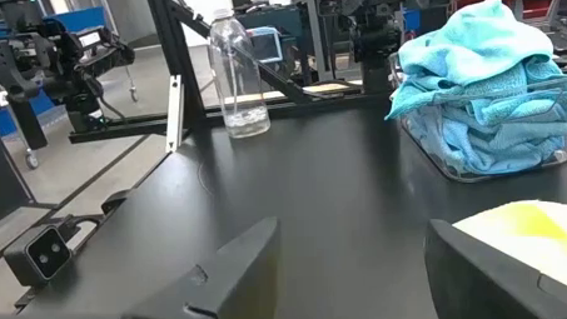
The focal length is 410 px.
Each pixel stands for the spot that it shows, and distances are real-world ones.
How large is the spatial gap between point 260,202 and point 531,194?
0.299 meters

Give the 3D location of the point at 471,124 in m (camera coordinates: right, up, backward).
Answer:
(0.213, 0.040, -0.441)

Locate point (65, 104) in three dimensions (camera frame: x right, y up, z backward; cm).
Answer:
(-42.6, 10.8, -83.8)

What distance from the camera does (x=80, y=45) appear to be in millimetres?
845

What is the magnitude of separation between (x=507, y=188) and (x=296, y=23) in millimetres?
2605

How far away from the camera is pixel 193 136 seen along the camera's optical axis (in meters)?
0.768

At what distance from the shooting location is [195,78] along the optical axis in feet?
2.613

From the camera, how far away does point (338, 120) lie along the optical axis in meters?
0.703

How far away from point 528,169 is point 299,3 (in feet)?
8.463

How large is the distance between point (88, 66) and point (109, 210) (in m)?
0.410

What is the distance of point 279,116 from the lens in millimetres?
778

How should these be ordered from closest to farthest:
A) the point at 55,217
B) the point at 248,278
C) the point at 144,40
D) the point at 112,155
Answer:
the point at 248,278 < the point at 55,217 < the point at 112,155 < the point at 144,40

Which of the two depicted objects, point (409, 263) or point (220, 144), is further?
point (220, 144)

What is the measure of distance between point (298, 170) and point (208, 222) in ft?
0.469

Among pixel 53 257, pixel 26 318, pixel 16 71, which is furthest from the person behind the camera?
pixel 16 71

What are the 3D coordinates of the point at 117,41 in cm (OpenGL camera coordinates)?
(-38.7, 27.6, -99.0)

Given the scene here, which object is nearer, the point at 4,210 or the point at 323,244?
the point at 323,244

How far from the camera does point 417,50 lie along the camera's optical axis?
1.623 feet

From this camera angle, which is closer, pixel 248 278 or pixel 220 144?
pixel 248 278

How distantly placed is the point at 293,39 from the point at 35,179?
6.963 feet

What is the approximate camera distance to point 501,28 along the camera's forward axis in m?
0.450

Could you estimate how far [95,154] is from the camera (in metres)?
3.349

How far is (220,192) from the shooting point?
1.780 ft
